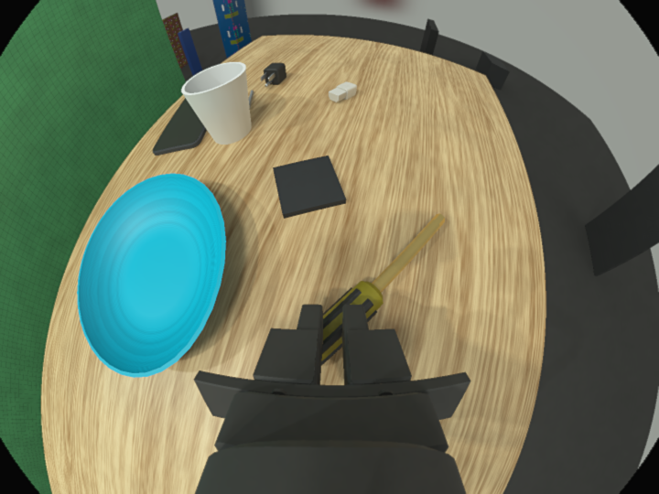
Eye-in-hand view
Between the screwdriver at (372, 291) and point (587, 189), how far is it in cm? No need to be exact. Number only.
271
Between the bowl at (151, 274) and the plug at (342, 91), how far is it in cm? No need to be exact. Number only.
29
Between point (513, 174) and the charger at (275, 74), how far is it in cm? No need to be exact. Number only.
34
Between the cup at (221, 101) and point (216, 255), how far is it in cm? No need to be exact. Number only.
14
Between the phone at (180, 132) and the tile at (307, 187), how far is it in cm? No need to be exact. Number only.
20
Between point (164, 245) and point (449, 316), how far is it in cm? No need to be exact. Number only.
25
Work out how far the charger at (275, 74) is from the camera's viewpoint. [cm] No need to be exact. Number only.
26
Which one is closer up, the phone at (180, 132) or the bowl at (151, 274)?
bowl
